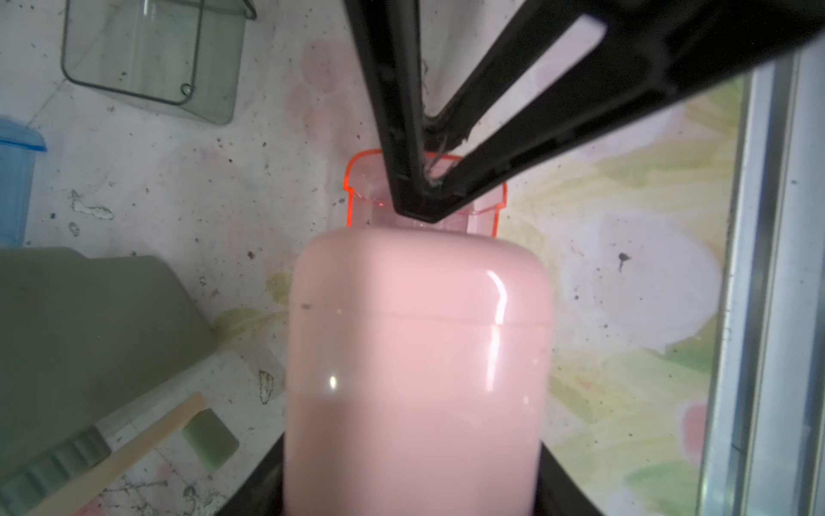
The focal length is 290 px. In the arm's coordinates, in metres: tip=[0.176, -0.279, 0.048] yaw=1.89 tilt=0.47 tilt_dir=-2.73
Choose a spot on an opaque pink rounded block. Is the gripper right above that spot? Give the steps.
Opaque pink rounded block: pixel (422, 312)
Spot straight below the gripper: (411, 367)
Offset right in the picture ≈ 0.005 m
Offset up in the picture ≈ 0.040 m
Picture right, in the arm's axes = (cos(yaw), sin(yaw)) = (cos(1.89), sin(1.89)) = (-0.314, 0.949)
Picture up, in the arm's axes = (-sin(yaw), cos(yaw)) = (-0.949, -0.314)
Move = offset right · picture right + offset up · picture up = 0.005 · (-0.314, 0.949) + 0.040 · (-0.949, -0.314) = (-0.040, -0.008) m
Target = tip + move = (0.176, -0.279) + (-0.040, -0.008) = (0.136, -0.287) m
Length of the move = √((-0.040)² + (-0.008)²) = 0.041 m
Lined up (within 0.02 m)? 0.041 ≥ 0.02, so no
